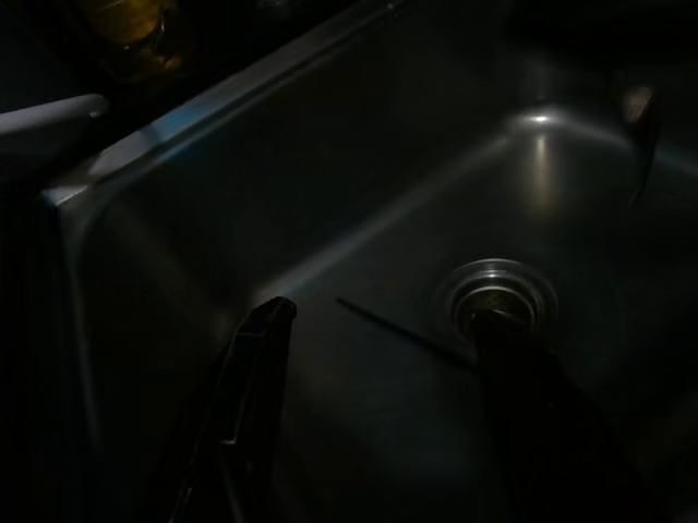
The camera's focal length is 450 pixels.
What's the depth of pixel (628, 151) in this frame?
43.9 centimeters.
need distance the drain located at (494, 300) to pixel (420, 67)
22.6 centimeters.
